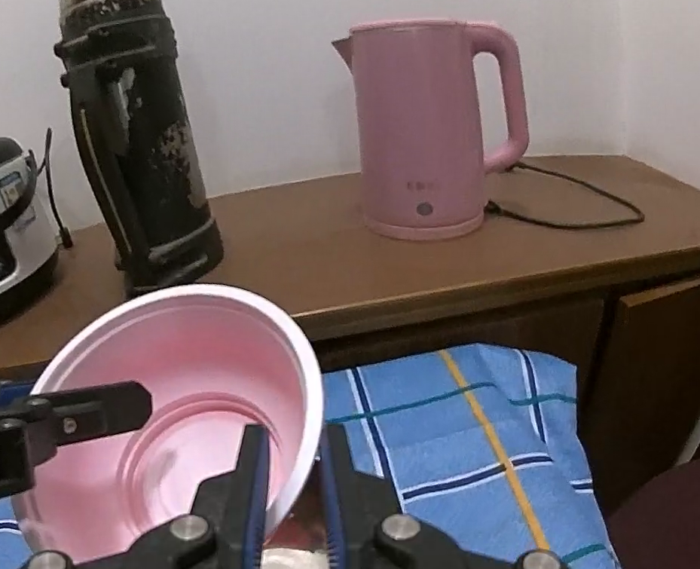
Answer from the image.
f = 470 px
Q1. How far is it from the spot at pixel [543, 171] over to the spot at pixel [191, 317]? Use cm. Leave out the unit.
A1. 59.8

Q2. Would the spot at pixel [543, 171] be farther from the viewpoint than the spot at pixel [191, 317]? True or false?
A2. true

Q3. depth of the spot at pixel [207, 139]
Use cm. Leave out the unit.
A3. 62.6

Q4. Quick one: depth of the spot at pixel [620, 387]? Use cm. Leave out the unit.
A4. 42.1

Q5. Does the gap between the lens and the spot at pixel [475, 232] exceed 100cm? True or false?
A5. false

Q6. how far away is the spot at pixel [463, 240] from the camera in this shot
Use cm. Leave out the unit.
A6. 44.8

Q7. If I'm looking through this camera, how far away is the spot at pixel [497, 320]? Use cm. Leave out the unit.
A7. 38.6

